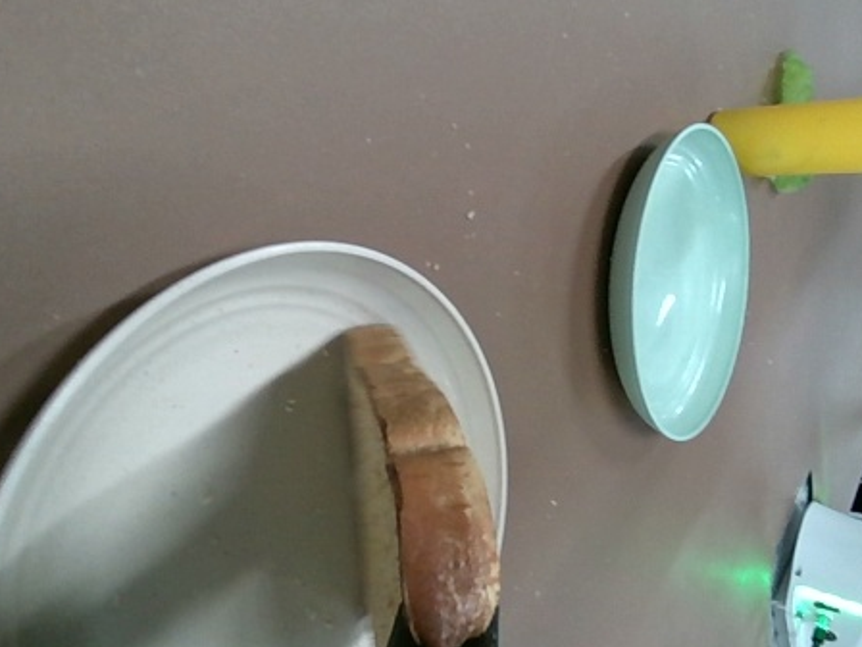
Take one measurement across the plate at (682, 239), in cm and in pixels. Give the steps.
Real size ≈ 19.5 cm
Opposite edges: (678, 135), (678, 439)
Apparent size = 439 − 135 = 304 px
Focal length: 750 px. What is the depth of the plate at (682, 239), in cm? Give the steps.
Depth = focal length × real size / apparent size = 750 × 19.5 / 304 = 48.1 cm
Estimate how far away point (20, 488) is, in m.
0.176
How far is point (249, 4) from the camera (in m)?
0.223
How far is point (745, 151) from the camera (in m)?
0.552
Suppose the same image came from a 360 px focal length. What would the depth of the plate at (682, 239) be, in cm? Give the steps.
Depth = focal length × real size / apparent size = 360 × 19.5 / 304 = 23.1 cm
